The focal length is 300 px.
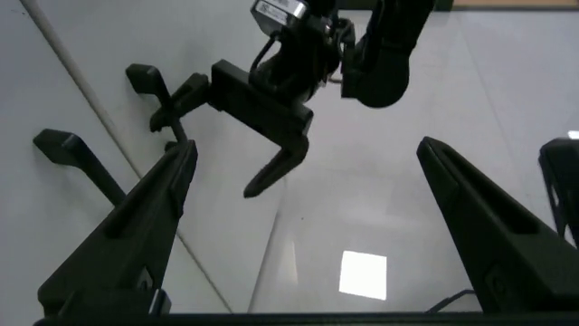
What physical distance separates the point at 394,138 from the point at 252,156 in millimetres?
718

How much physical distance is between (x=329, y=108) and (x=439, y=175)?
1.191 metres

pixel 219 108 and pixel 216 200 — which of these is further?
pixel 216 200

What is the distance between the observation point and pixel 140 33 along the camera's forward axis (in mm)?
267

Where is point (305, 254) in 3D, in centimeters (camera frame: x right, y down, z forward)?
(4.5, 25.0, 84.3)

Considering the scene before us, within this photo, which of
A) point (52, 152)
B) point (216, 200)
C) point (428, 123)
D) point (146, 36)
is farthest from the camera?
point (428, 123)

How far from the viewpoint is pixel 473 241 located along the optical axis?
94 mm

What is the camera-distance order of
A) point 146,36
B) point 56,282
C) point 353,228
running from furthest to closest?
point 353,228
point 146,36
point 56,282

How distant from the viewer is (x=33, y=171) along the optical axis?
18.9 cm

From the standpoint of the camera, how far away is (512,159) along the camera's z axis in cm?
104.8

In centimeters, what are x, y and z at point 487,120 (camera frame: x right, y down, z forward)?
(79.9, -18.3, 118.7)

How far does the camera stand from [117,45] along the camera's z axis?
0.798 ft

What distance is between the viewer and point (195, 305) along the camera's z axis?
415 millimetres

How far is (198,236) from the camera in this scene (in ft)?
1.324

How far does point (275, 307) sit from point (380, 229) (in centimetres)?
37.5

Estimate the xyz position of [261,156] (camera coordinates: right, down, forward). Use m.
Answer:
(-0.062, -0.022, 0.646)

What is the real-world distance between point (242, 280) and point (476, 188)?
0.570m

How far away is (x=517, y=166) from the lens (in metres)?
1.025

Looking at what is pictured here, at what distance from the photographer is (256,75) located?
278mm

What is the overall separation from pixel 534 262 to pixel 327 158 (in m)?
1.003

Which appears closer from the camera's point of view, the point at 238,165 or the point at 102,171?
the point at 102,171

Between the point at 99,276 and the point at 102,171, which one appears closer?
the point at 99,276

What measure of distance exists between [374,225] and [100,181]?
2.627 feet
